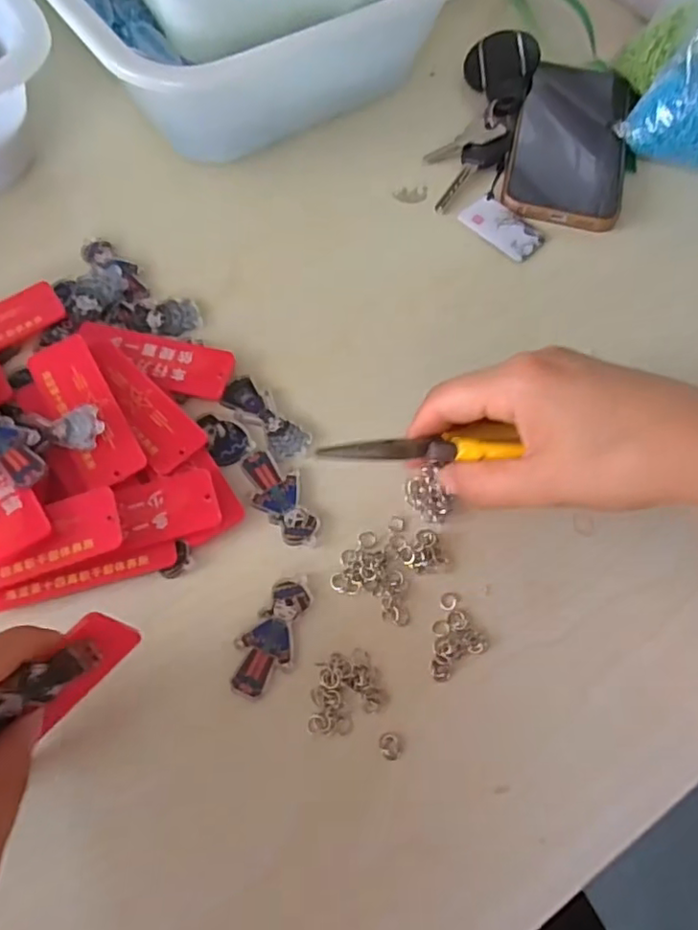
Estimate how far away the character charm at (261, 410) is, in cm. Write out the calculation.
Endpoints: (229, 384), (300, 456)
Real size ≈ 5.1 cm
Size in the image = √((300 − 229)² + (456 − 384)²) = 101 px
Focal length ≈ 610 px
Distance from the camera = focal length × real size / size in the image = 610 × 5.1 / 101 = 30.8 cm
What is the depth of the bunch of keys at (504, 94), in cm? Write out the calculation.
Endpoints: (517, 30), (442, 212)
Real size ≈ 13.0 cm
Size in the image = √((517 − 442)² + (212 − 30)²) = 197 px
Distance from the camera = focal length × real size / size in the image = 610 × 13.0 / 197 = 40.3 cm
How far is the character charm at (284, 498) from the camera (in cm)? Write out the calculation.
Endpoints: (257, 451), (300, 546)
Real size ≈ 5.0 cm
Size in the image = √((300 − 257)² + (546 − 451)²) = 104 px
Distance from the camera = focal length × real size / size in the image = 610 × 5.0 / 104 = 29.3 cm
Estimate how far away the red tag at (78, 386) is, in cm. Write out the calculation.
Endpoints: (50, 346), (120, 481)
Real size ≈ 7.4 cm
Size in the image = √((120 − 50)² + (481 − 346)²) = 152 px
Distance from the camera = focal length × real size / size in the image = 610 × 7.4 / 152 = 29.7 cm
